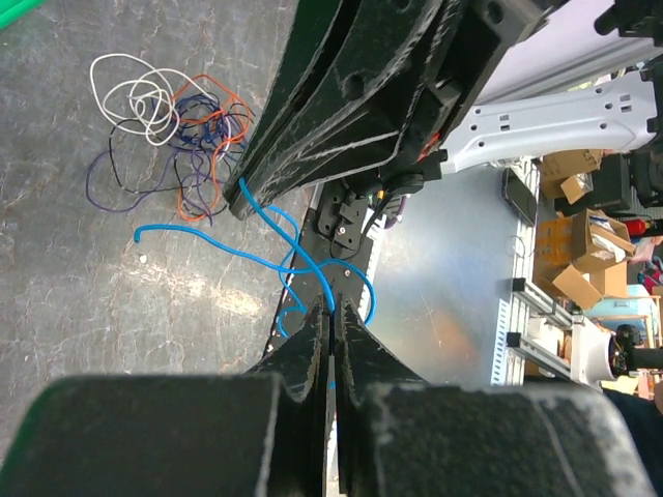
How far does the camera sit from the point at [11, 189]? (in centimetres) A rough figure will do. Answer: 31 cm
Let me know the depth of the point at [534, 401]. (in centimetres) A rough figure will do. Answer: 3 cm
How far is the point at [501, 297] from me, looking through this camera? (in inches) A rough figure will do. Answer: 31 in
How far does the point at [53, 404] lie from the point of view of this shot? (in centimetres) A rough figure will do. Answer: 3 cm
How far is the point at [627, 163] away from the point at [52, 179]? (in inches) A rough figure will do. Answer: 150 in
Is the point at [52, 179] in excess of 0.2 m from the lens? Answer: Yes
